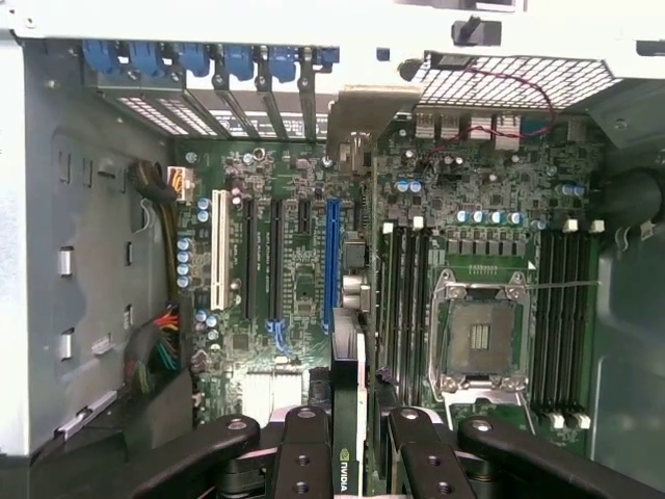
In this image, the depth of pixel [217, 202] is roughly 291 mm.
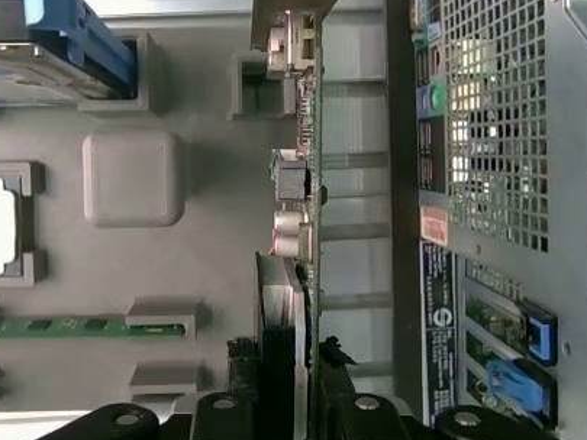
In this image, the depth of pixel [200, 151] is roughly 307 mm.
